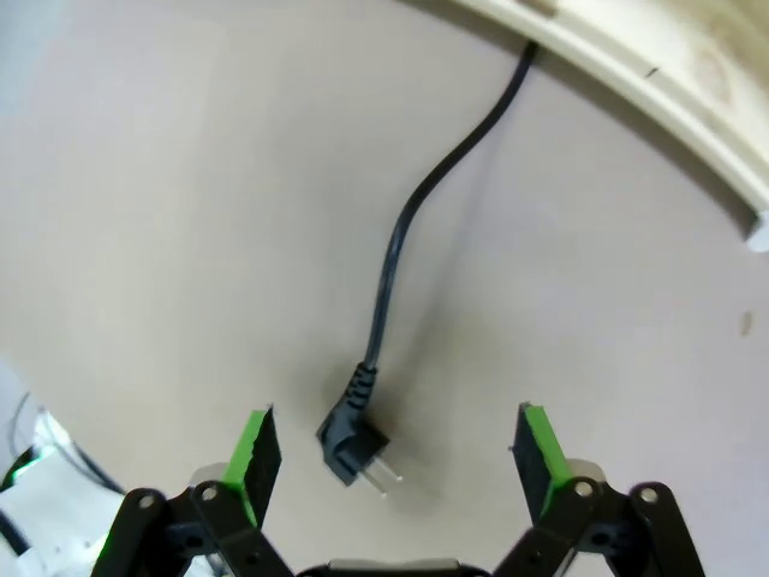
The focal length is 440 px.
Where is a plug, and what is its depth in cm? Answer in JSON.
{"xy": [351, 441], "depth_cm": 22.6}
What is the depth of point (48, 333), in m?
0.281
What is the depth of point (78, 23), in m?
0.258
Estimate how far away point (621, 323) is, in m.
0.226
